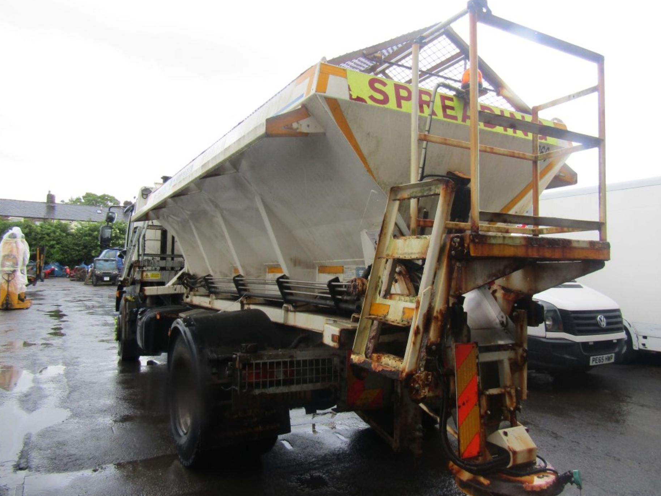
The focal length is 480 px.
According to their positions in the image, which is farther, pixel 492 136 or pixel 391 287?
pixel 492 136

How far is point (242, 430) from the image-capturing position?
3.55m

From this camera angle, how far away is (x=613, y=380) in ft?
23.8

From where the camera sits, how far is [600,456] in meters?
4.28

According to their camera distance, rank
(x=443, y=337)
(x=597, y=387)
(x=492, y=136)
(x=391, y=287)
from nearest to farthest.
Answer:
(x=443, y=337)
(x=391, y=287)
(x=492, y=136)
(x=597, y=387)

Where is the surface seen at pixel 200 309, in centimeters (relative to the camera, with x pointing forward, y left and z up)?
(591, 159, -76)

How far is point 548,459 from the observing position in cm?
422

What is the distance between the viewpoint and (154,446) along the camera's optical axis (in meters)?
4.37

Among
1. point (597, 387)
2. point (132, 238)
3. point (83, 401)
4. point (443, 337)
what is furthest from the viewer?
point (132, 238)

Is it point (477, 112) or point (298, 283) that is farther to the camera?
point (298, 283)

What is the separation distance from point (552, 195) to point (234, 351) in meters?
7.33

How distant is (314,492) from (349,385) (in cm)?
88

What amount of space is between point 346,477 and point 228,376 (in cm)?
126

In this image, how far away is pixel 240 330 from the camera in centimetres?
376

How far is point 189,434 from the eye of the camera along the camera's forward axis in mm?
3723

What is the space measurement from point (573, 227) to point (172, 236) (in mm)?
6337

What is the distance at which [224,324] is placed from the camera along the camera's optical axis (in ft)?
12.5

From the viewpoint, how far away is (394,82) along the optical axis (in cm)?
315

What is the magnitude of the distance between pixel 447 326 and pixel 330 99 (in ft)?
4.92

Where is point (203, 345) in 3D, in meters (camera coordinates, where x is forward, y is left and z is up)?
(3.63, 0.96, -0.74)

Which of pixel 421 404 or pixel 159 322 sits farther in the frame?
pixel 159 322

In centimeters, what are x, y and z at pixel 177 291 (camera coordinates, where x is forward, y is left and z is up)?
(682, 216, -61)

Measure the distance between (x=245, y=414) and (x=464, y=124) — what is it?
8.61 feet
